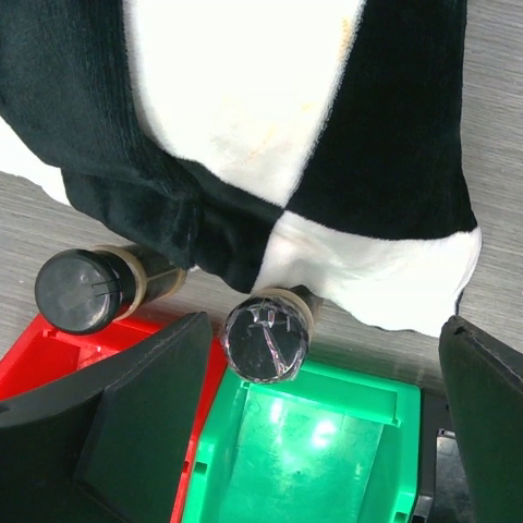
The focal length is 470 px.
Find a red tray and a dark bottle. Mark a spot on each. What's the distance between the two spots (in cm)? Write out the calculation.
Red tray: at (48, 353), depth ≈ 29.0 cm
Dark bottle: at (96, 282), depth ≈ 21.7 cm
Difference across the image ≈ 8.1 cm
Depth difference = 29.0 - 21.7 = 7.3 cm
Total distance = √(difference across the image² + depth difference²) = √(8.1² + 7.3²) = 10.9 cm
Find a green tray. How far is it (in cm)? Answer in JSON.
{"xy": [307, 446], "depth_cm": 33.2}
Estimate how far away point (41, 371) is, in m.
0.288
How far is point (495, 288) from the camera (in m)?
0.317
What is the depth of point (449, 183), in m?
0.232
